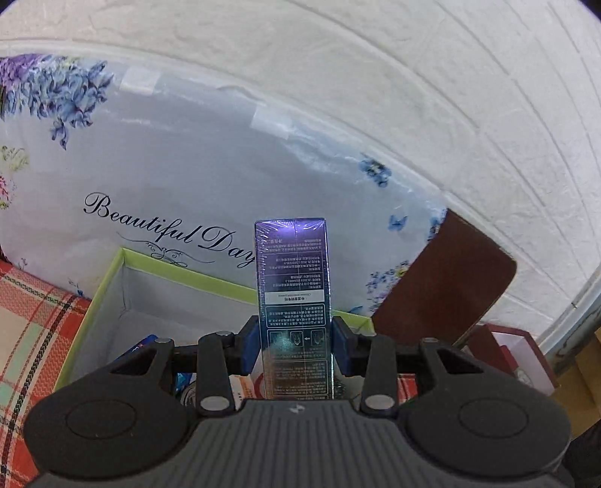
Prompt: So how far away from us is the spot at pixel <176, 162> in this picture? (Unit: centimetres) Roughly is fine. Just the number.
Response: 19

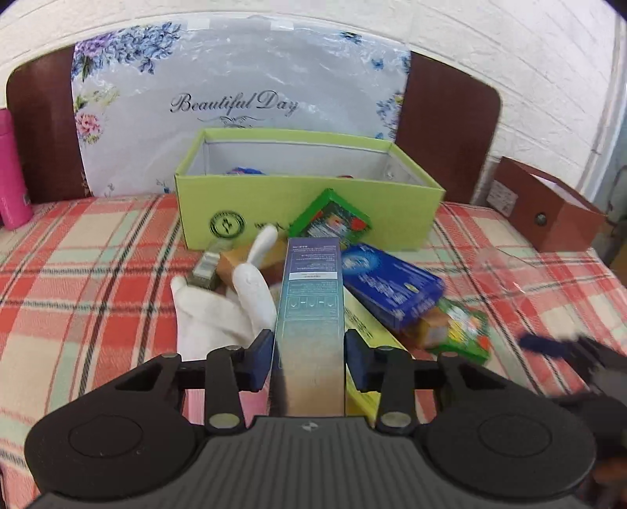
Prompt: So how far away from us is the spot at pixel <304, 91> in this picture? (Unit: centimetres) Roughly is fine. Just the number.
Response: 34

